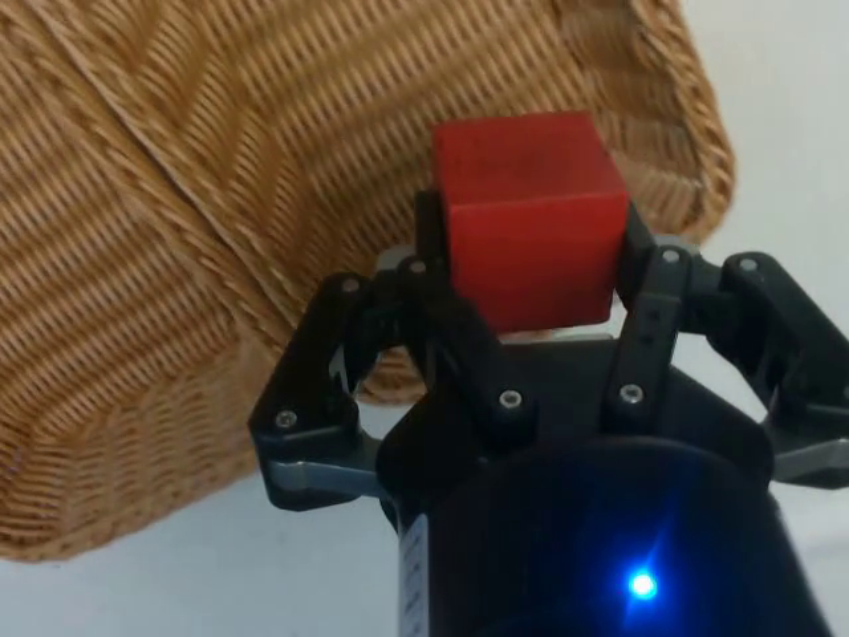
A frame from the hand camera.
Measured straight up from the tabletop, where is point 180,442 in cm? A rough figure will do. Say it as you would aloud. Four centimetres
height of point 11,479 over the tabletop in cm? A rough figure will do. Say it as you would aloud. Three centimetres
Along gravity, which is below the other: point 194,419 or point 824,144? Point 824,144
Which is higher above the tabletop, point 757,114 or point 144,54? Point 144,54
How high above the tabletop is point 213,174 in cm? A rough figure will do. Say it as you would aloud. Five centimetres
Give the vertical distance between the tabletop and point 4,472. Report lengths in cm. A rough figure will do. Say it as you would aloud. Three centimetres
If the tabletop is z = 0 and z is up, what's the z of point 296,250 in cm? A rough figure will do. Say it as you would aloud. Four centimetres
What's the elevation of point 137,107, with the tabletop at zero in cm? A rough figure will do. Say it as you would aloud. Six centimetres
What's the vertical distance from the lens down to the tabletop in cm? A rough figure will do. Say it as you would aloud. Thirty-five centimetres
